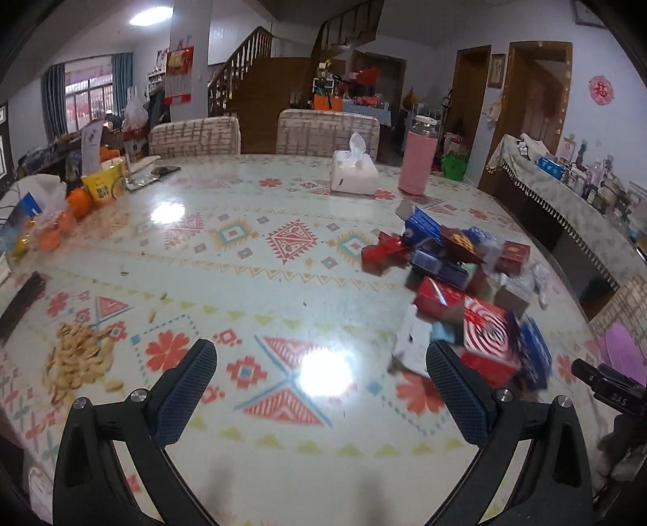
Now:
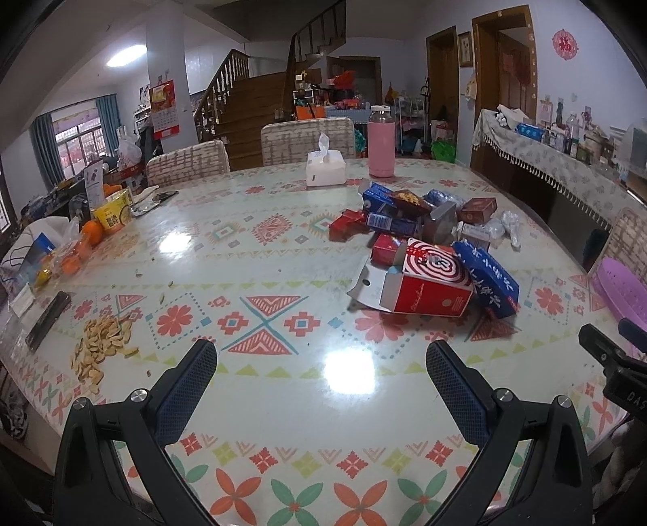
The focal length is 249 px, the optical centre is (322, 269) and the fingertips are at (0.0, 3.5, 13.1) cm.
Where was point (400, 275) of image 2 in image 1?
[462, 350]
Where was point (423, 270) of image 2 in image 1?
[482, 343]
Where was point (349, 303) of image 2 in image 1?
[389, 363]
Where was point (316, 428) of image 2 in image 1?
[353, 511]
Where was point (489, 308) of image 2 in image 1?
[523, 380]
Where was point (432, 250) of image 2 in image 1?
[488, 315]
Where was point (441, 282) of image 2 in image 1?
[497, 360]
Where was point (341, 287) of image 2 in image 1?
[380, 340]
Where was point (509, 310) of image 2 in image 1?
[542, 385]
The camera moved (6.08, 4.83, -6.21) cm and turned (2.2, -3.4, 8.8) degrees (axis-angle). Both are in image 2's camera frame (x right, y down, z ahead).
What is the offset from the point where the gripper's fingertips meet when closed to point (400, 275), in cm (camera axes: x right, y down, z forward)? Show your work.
Match in image 1: (462, 350)
Lens distortion: too large to triangulate
Depth by eye ≈ 22.7 cm
Right of the camera ≈ 7.4 cm
Down from the camera ≈ 0.5 cm
From the fingertips = (right, down, depth) - fingertips = (7.4, 0.5, 22.7) - (0.0, 3.5, 13.1) = (7.4, -3.0, 9.6) cm
Between the fingers? no
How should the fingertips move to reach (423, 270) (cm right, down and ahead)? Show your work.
Match in image 1: (482, 343)
Lens distortion: too large to triangulate
Depth by eye ≈ 22.9 cm
Right of the camera ≈ 9.9 cm
Down from the camera ≈ 0.1 cm
From the fingertips = (right, down, depth) - fingertips = (9.9, 0.1, 22.9) - (0.0, 3.5, 13.1) = (9.9, -3.4, 9.8) cm
Between the fingers? no
